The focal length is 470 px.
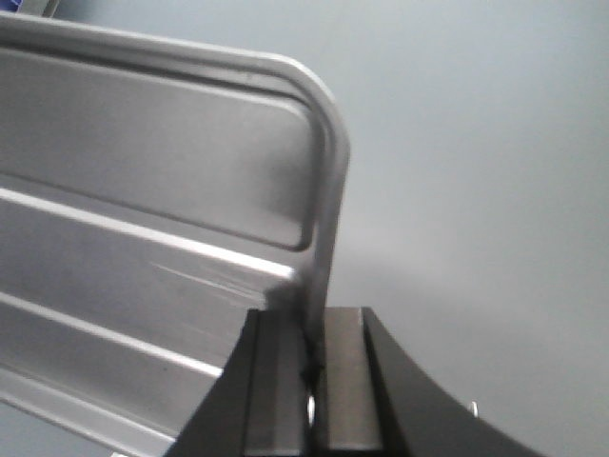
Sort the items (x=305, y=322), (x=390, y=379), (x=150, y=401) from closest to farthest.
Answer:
(x=390, y=379) → (x=305, y=322) → (x=150, y=401)

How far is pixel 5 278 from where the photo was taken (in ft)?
0.462

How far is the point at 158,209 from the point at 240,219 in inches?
0.77

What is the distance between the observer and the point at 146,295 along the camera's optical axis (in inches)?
5.03

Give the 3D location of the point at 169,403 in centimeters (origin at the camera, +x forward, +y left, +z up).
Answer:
(14.9, 4.3, -6.0)

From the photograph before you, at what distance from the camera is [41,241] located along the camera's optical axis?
0.129 m

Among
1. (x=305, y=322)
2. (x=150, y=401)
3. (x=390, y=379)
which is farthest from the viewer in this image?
(x=150, y=401)

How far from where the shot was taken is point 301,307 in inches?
4.49

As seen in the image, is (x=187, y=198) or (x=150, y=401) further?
(x=150, y=401)

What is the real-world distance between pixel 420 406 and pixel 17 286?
0.407 ft

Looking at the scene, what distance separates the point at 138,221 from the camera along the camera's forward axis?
4.61 inches

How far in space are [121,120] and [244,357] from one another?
0.064 metres

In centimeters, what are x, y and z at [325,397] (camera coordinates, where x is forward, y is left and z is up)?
(8.6, -0.4, -3.4)

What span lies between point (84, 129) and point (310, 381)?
0.076 meters

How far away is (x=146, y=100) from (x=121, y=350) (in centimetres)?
7.7

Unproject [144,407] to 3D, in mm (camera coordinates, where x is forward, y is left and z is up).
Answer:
(153, 52, -63)

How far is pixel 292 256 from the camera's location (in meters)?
0.117

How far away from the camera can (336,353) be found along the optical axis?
0.313 ft

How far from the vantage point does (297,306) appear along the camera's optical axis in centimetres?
11.5

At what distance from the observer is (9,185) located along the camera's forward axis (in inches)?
4.89

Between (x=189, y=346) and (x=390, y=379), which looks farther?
(x=189, y=346)
